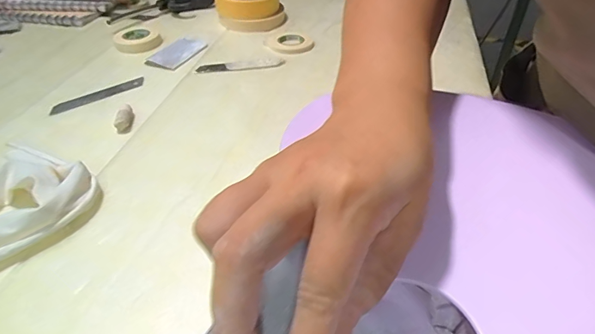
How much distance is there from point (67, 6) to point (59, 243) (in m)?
0.48

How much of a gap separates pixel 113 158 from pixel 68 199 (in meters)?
0.07

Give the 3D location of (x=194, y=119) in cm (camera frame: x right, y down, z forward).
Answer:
(-10.2, -4.7, 42.1)

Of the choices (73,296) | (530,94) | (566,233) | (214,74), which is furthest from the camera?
(214,74)

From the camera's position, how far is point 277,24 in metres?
0.60

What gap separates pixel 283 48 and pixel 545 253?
0.41 m

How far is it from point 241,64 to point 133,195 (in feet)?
0.76

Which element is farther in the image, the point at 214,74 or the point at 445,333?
the point at 214,74

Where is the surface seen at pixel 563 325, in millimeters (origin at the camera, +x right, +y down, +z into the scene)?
(108, 65, 173)

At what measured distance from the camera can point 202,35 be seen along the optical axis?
0.57 m

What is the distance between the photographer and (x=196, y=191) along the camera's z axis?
1.115 feet

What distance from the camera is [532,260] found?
19.6 centimetres

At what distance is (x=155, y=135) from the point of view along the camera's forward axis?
39.7 centimetres

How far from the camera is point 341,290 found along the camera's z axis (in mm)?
153

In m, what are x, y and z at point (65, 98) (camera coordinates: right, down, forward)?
(-0.245, -0.072, 0.448)

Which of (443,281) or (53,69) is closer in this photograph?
(443,281)

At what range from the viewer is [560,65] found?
0.22 m

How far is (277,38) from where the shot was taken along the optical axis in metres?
0.55

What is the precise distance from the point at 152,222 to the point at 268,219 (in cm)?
19.2

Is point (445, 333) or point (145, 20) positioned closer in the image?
point (445, 333)

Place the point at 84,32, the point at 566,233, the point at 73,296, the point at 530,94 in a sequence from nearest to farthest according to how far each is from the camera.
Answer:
the point at 566,233
the point at 73,296
the point at 530,94
the point at 84,32

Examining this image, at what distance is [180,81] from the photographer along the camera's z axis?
475 mm

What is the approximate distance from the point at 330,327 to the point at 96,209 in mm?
236
